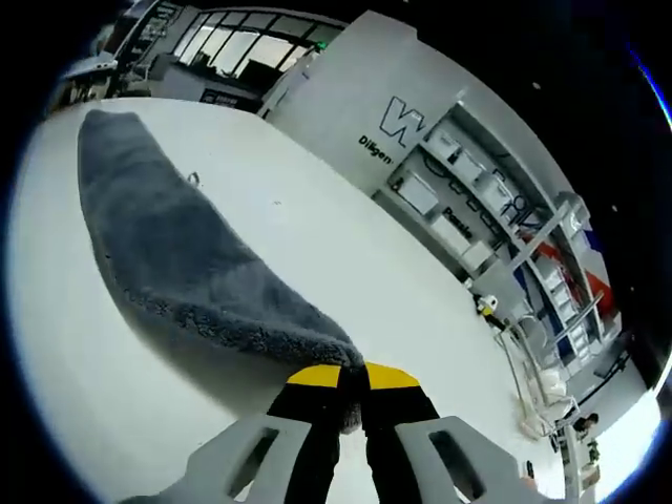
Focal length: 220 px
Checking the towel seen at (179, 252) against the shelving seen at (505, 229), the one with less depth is the towel.
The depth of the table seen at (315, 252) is 35.9 cm.
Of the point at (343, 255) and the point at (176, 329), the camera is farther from the point at (343, 255).
